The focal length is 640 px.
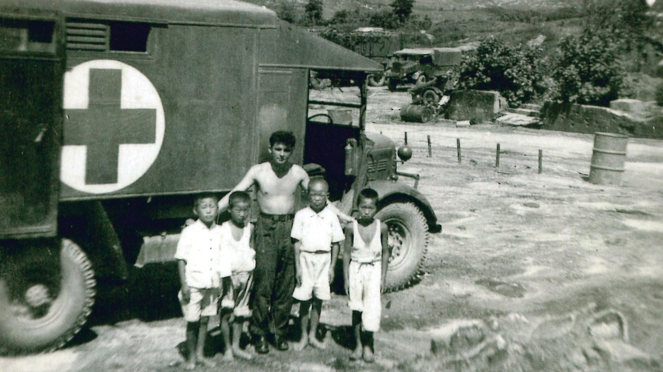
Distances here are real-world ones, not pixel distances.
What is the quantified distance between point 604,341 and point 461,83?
66.9 ft

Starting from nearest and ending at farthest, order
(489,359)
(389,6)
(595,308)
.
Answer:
(489,359), (595,308), (389,6)

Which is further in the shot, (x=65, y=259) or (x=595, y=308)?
(x=595, y=308)

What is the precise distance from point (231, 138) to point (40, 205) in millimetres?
1627

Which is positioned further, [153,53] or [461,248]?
[461,248]

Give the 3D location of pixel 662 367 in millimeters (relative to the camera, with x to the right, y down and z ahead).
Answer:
(2420, 1334, 4688)

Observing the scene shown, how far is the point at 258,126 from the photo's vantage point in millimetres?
5559

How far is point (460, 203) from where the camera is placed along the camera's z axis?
35.3 feet

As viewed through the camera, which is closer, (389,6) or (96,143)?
(96,143)

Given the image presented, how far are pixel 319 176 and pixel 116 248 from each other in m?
2.02

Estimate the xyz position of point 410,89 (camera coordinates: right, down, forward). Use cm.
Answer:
(329, -399, 2653)

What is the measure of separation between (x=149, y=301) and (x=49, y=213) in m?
1.78

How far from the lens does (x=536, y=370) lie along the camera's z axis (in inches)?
179

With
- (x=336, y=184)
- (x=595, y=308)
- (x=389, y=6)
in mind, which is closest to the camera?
(x=595, y=308)

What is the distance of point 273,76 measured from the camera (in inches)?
220

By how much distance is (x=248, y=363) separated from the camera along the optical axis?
471cm

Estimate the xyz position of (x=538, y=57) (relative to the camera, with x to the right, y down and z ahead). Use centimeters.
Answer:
(781, -486, 2417)

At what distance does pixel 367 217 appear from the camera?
15.9ft

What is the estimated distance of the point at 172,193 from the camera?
17.3 ft

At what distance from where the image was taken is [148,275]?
685 centimetres

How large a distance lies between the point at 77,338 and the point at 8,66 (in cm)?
220

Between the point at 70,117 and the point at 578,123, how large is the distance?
18.3m

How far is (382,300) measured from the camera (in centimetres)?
634
